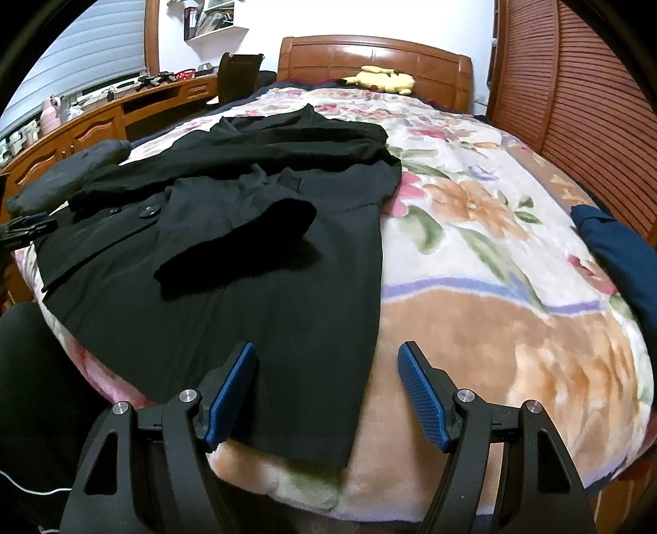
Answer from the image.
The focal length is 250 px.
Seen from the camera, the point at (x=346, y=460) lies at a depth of 0.099 meters.
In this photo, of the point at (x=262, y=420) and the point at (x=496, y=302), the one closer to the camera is the point at (x=262, y=420).
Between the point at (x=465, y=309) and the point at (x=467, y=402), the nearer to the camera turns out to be the point at (x=467, y=402).
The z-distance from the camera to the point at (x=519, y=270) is 0.187 meters.
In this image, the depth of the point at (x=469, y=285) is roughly 0.169 meters.
